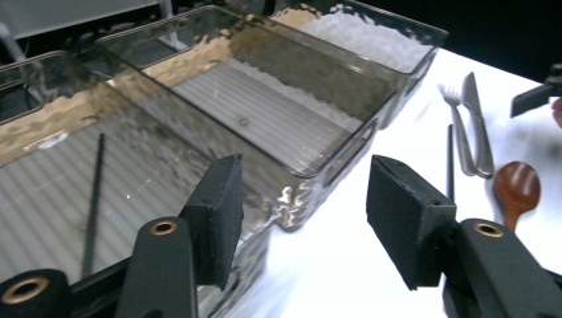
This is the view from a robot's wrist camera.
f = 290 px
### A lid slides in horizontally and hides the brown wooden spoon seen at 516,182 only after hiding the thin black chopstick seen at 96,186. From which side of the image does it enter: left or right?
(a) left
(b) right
(a)

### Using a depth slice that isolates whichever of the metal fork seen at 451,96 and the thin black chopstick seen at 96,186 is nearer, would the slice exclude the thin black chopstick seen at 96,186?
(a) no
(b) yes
(a)

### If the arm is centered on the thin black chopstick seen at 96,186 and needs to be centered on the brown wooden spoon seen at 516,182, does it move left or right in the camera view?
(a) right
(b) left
(a)

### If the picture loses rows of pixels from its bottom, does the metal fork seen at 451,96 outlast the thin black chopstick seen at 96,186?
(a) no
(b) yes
(b)

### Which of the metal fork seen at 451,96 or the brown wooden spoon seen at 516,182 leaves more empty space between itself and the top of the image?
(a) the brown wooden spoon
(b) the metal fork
(a)

